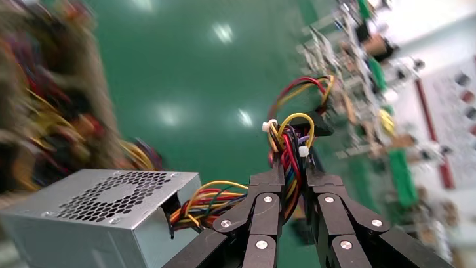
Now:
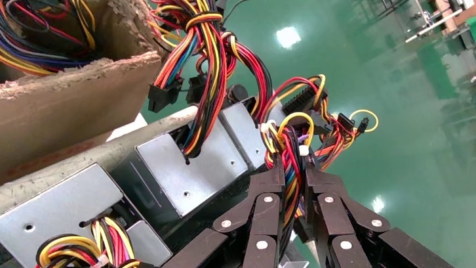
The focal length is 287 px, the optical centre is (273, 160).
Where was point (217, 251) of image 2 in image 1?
on the gripper
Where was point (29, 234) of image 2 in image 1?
out of view
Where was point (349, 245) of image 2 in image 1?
on the gripper
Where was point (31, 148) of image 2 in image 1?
out of view
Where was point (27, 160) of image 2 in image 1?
out of view
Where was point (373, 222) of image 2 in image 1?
on the gripper
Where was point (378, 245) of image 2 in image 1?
on the gripper
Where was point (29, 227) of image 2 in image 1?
out of view
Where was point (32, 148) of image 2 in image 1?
out of view
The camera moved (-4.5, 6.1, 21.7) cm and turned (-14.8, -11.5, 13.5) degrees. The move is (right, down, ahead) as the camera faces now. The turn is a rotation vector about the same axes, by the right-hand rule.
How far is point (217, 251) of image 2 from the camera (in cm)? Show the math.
In image 1: it moves with the camera, so can't triangulate
Estimated depth ≈ 8.9 cm
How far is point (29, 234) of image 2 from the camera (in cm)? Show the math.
In image 1: out of view, so can't triangulate
Estimated depth ≈ 15.6 cm
